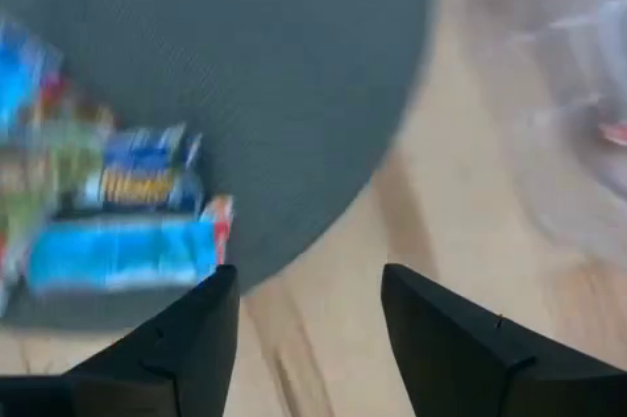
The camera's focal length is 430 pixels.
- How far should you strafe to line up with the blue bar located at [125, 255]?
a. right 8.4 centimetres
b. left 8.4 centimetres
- b
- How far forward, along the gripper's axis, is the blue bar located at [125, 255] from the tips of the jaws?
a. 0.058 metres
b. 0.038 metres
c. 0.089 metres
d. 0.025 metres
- c
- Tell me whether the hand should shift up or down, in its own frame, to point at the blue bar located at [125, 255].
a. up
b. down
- b
